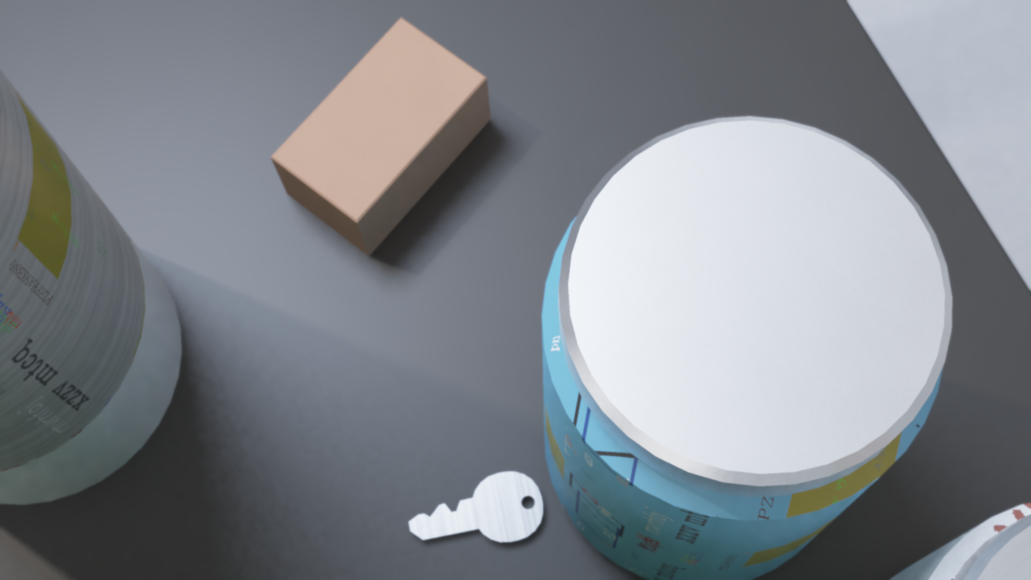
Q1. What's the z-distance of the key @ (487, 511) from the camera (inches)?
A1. 15.4 inches

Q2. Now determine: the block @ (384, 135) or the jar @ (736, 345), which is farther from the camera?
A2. The block

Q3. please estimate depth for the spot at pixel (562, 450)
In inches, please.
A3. 12.8 inches

